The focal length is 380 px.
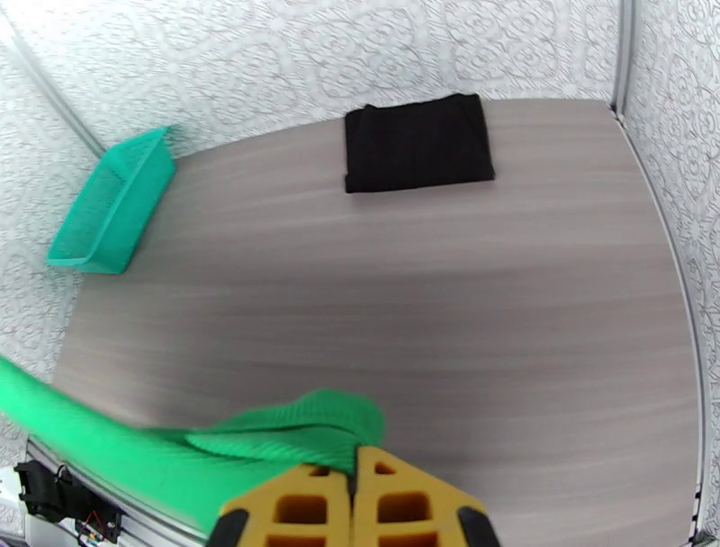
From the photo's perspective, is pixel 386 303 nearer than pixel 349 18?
Yes

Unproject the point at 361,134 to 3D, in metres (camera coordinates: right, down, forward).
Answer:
(0.009, -0.225, 0.566)

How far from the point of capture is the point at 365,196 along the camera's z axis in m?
0.54

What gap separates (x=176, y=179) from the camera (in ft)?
2.42

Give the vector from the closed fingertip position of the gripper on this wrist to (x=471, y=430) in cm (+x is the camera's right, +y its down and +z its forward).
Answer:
(11.3, 10.3, 25.3)

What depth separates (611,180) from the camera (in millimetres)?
427

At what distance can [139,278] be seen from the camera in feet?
2.02

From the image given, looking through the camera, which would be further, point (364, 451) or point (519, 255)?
point (519, 255)

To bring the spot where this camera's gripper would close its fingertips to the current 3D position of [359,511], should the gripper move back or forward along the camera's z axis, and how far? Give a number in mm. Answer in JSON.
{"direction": "back", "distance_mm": 29}

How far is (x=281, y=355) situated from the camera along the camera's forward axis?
1.475ft

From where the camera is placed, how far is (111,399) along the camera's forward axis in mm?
499

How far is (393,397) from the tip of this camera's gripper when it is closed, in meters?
0.31

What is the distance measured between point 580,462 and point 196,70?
0.86 meters

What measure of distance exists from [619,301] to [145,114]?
3.127ft

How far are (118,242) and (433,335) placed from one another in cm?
58.7

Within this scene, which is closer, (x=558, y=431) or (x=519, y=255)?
(x=558, y=431)

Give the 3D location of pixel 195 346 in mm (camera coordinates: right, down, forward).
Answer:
(-226, 97, 496)

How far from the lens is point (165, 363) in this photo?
0.50 metres

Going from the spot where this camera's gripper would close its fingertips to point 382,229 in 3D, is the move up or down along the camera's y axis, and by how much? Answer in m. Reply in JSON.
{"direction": "up", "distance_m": 0.112}

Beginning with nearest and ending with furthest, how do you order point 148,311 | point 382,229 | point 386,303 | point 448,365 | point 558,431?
1. point 558,431
2. point 448,365
3. point 386,303
4. point 382,229
5. point 148,311

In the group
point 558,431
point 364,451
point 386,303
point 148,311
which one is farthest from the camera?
point 148,311

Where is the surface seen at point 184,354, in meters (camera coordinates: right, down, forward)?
(-0.245, 0.110, 0.495)

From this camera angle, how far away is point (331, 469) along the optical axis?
0.08 m

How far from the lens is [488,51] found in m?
0.52

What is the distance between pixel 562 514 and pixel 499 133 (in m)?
0.53

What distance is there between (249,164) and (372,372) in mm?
465

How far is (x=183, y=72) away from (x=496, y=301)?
70.0 centimetres
